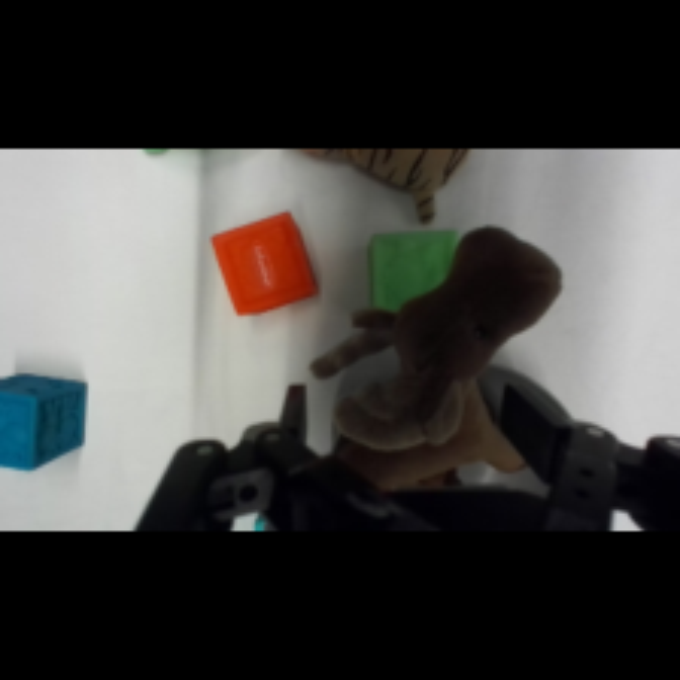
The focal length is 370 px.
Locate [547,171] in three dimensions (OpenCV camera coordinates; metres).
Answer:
(0.158, -0.132, 0.280)

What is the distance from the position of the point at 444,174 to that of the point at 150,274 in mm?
235

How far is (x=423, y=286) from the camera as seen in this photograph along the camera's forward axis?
24.1 cm

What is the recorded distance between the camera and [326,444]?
304 millimetres

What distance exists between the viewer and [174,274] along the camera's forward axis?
294 millimetres

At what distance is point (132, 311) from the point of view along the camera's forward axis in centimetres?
29.8

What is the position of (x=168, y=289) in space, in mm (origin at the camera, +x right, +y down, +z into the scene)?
(-139, -44, 295)

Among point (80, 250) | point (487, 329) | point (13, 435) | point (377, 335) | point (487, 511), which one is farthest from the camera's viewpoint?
point (80, 250)

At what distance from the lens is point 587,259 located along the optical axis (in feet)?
0.94

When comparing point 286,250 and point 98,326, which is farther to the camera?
point 98,326

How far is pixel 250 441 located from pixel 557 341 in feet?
0.89

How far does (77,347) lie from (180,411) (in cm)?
9.9

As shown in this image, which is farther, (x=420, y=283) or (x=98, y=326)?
(x=98, y=326)

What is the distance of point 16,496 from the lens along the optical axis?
318 mm

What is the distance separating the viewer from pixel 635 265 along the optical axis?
0.28 metres

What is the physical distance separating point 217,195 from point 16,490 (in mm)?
306

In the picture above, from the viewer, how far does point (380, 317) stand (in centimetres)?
22.6
